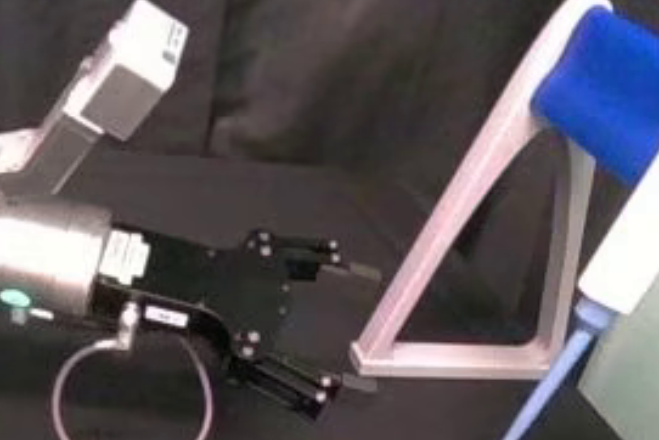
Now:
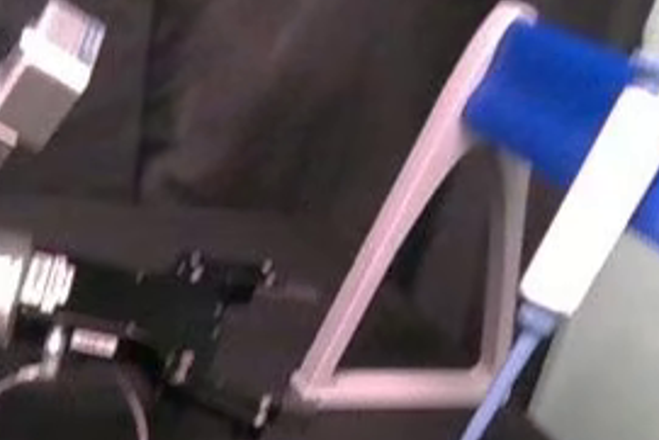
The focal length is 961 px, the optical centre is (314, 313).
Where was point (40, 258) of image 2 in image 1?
[117, 235]
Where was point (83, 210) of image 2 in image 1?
[155, 164]
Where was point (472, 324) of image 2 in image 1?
[531, 297]
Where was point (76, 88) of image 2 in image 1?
[161, 86]
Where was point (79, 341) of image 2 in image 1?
[152, 314]
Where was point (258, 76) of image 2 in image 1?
[332, 37]
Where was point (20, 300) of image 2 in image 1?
[99, 272]
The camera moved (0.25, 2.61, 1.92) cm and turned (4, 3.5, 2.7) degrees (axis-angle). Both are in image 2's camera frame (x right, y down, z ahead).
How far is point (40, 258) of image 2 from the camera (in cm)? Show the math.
Same point in image 1: (117, 235)
Lens distortion: small
Without the rotation = (117, 235) rotated by (-4, -3.5, -2.7) degrees = (54, 312)
Shift in y = 312 − 258 = 54 px
Pixels from centre = 312 − 313 = -1 px
Depth = (focal length × move down − pixels from centre × move ahead) ÷ shift = (961 × 2.61 − (-1) × 1.92) ÷ 54 = (2508.21 − (-1.92)) ÷ 54 = 2510.13 ÷ 54 = 46.5 cm
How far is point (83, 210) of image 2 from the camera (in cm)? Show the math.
Same point in image 1: (155, 164)
Lens distortion: small
Without the rotation = (155, 164) rotated by (-4, -3.5, -2.7) degrees = (90, 240)
Shift in y = 240 − 210 = 30 px
Pixels from centre = 240 − 313 = -73 px
Depth = (focal length × move down − pixels from centre × move ahead) ÷ shift = (961 × 2.61 − (-73) × 1.92) ÷ 30 = (2508.21 − (-140.16)) ÷ 30 = 2648.37 ÷ 30 = 88.3 cm
